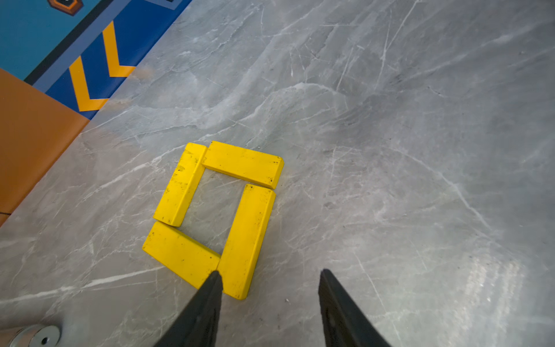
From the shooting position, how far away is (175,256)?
0.621 ft

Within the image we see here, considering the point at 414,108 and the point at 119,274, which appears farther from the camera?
the point at 119,274

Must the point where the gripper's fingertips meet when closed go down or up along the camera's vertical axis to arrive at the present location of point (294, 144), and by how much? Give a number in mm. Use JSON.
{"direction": "up", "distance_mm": 77}

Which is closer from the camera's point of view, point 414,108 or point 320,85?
point 414,108

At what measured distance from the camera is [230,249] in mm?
177

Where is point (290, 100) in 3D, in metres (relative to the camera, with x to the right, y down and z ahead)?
(0.023, -0.080, 0.238)

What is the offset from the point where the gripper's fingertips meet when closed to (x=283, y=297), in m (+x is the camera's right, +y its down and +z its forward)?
(0.010, 0.051, 0.069)

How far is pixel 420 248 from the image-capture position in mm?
150

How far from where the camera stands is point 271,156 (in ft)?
0.653

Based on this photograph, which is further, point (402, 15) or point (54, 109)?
point (54, 109)

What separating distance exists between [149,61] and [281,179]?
353 mm

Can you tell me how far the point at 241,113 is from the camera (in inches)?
9.94

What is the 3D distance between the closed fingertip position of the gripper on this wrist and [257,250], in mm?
83

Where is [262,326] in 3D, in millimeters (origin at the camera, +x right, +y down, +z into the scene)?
(-7, 121, 161)

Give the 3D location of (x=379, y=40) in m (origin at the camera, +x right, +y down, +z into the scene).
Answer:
(0.129, -0.145, 0.232)

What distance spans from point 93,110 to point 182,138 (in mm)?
266

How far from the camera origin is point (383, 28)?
237 mm

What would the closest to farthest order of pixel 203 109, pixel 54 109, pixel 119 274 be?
pixel 119 274 < pixel 203 109 < pixel 54 109

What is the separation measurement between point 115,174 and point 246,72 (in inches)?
9.12

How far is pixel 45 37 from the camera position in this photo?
30.2cm

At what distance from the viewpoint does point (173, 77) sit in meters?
0.324

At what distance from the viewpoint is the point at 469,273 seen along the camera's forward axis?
137 mm

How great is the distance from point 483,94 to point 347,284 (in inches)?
7.95

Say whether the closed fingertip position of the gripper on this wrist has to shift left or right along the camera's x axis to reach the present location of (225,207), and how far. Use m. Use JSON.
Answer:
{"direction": "left", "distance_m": 0.050}

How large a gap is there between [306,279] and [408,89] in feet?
0.661

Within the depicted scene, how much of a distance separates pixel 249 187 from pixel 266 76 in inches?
6.02

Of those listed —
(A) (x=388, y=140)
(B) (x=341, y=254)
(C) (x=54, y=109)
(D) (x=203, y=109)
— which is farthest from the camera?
(C) (x=54, y=109)
